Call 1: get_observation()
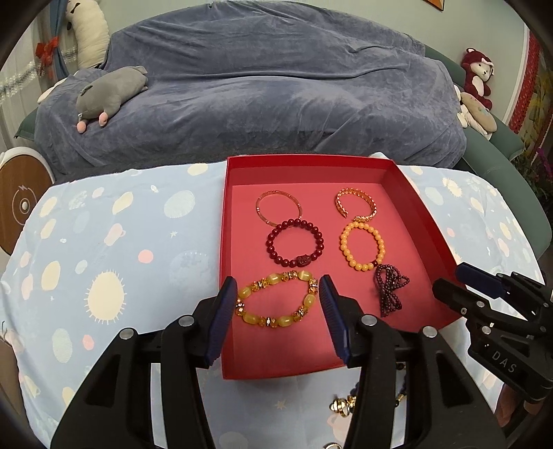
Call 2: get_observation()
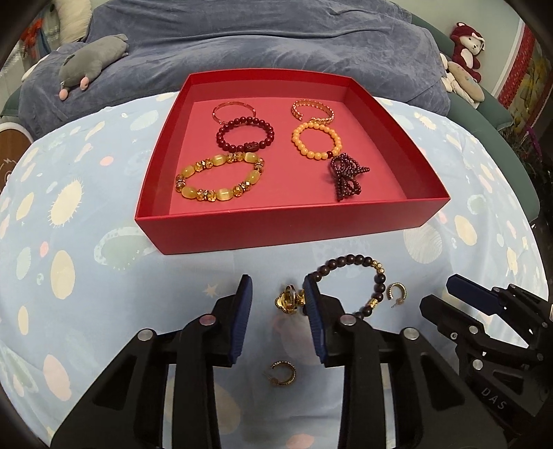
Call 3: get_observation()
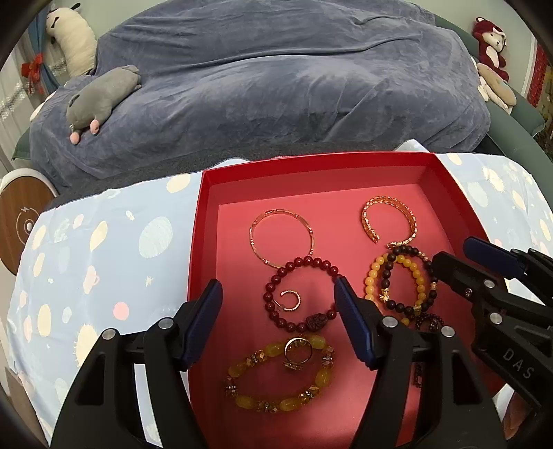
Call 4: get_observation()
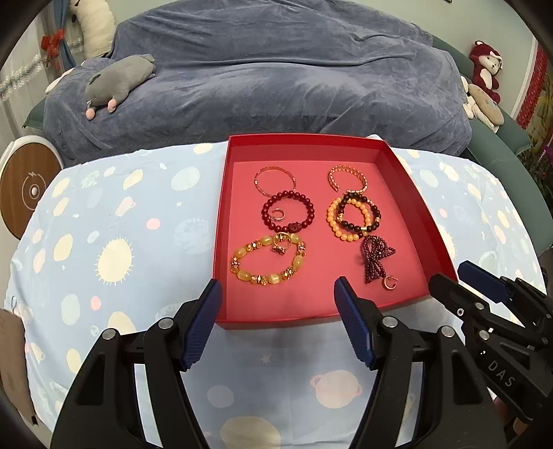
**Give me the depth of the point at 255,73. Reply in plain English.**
That's 70.2 centimetres.

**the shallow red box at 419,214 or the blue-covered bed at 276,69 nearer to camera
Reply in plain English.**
The shallow red box, by the look of it.

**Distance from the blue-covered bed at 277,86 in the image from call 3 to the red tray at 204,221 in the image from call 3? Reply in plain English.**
57.2 centimetres

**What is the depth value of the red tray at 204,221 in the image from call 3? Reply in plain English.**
It's about 16.3 centimetres away.

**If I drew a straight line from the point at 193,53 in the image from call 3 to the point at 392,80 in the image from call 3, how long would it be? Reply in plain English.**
Estimated: 87.5 centimetres.

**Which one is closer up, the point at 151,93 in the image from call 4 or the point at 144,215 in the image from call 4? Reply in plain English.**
Should be the point at 144,215 in the image from call 4.

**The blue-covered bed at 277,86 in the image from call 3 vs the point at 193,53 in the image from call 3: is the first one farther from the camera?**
no

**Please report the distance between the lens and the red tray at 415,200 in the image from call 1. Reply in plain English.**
Estimated at 23.7 centimetres.

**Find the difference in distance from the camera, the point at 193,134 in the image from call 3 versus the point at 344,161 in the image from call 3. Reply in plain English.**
About 42.1 centimetres.

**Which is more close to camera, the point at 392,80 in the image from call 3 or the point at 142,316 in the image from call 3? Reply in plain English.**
That would be the point at 142,316 in the image from call 3.

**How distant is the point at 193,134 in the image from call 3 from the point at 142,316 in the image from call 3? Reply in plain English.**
60.3 centimetres

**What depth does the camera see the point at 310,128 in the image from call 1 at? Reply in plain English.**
It's about 70.7 centimetres away.

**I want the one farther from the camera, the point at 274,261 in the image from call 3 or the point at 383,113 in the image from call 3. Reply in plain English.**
The point at 383,113 in the image from call 3 is further.

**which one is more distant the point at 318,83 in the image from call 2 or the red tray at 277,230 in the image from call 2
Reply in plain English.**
The point at 318,83 in the image from call 2, I'd say.

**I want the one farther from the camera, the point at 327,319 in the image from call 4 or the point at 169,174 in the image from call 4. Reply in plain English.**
Probably the point at 169,174 in the image from call 4.

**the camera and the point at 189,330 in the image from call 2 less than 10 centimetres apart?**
yes

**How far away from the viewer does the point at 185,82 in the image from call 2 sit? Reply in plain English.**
Estimated at 20.2 centimetres.

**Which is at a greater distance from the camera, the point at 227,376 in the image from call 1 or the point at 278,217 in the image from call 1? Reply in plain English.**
That's the point at 278,217 in the image from call 1.

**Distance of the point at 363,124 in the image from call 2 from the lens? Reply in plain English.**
Maybe 25.5 centimetres.

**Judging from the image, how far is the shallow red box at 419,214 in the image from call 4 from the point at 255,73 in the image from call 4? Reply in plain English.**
Just about 80.9 centimetres.

